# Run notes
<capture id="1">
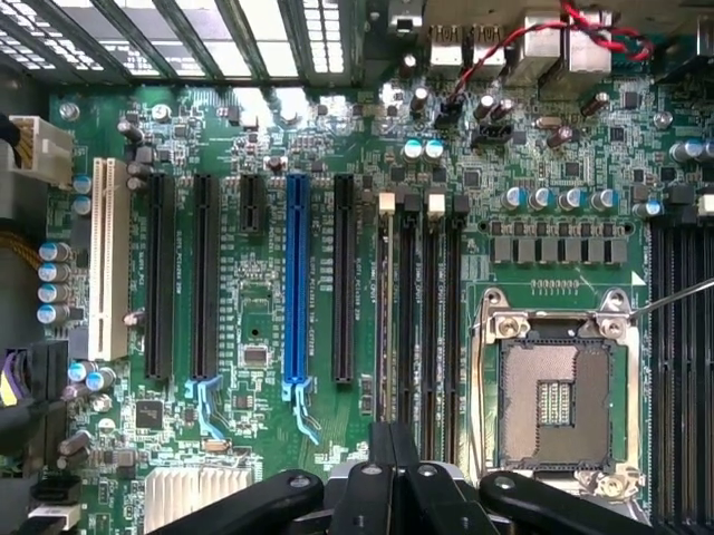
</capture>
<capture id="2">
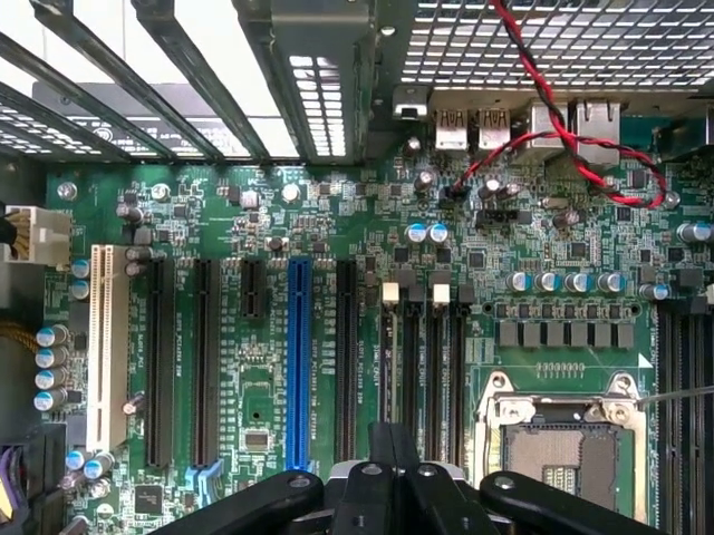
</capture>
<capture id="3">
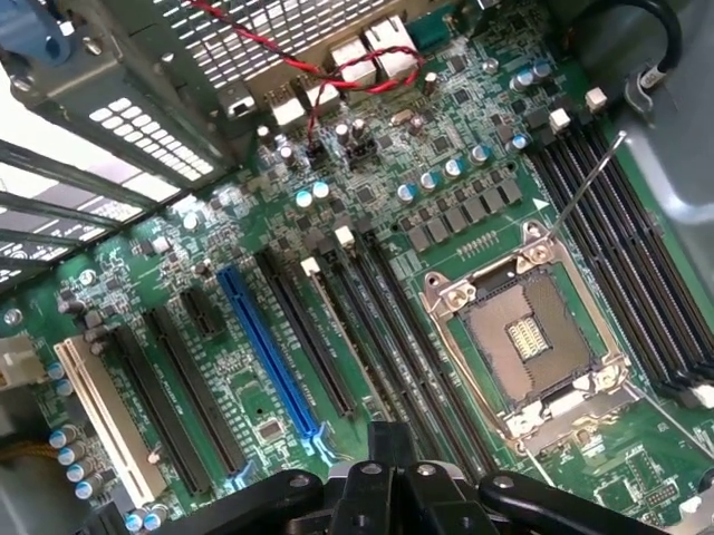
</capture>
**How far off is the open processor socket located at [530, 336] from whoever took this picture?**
219 millimetres.

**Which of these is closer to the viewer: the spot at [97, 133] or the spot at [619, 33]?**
The spot at [97, 133].

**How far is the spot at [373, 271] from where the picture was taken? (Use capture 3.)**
219 millimetres.

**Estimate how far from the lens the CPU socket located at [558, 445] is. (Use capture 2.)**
193 millimetres.

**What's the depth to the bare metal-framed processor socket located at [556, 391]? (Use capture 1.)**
196 millimetres.

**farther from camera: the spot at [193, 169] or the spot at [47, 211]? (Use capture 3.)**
The spot at [193, 169].

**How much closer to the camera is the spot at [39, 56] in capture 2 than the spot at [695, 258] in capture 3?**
110 millimetres.

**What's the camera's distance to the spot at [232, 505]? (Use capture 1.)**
82 millimetres.

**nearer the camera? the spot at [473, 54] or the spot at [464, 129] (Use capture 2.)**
The spot at [473, 54].

